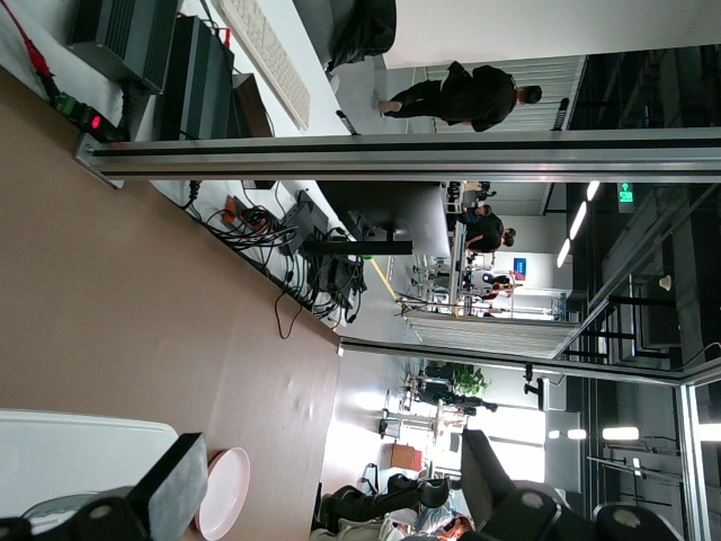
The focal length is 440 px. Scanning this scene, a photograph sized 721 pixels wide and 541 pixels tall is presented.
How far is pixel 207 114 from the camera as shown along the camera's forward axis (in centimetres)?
74.6

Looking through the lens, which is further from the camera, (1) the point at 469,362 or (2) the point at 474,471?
(1) the point at 469,362

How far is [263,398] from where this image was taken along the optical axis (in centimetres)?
110.4

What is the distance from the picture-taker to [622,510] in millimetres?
97

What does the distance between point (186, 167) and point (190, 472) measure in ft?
1.611

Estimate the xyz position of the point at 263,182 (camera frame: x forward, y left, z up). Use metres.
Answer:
(0.946, 0.222, 0.202)

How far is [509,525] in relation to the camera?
9.5cm

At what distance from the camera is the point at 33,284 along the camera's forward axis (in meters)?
0.528

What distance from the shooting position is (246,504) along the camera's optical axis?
1052 mm

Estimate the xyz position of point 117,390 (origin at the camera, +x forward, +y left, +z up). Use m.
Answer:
(0.661, 0.378, -0.176)

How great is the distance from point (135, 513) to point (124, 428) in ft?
1.459

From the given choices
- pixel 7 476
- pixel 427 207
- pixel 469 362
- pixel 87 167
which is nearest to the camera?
pixel 7 476

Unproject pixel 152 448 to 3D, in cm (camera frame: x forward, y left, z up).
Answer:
(52.4, 25.7, -20.9)

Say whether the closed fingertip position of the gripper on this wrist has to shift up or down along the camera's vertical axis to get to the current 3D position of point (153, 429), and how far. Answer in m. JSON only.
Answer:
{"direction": "down", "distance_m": 0.126}

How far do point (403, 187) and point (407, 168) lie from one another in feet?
1.750

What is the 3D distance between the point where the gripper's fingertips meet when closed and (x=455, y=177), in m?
0.376

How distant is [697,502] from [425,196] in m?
1.163

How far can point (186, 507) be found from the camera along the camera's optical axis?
0.133 m

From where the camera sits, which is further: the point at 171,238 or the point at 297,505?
the point at 297,505

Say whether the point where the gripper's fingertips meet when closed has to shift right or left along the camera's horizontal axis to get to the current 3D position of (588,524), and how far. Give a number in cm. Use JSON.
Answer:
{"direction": "right", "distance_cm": 6.3}

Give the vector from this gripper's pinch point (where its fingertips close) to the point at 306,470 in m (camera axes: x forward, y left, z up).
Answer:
(1.256, 0.180, -0.575)

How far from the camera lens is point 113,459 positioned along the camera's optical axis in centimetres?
46.9

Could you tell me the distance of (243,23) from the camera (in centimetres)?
89.4

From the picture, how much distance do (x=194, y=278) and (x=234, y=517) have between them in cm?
55.5

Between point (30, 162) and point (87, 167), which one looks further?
point (87, 167)

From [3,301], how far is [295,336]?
812mm

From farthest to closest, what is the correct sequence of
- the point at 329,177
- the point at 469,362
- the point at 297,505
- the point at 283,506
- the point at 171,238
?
the point at 469,362 > the point at 297,505 > the point at 283,506 > the point at 171,238 > the point at 329,177
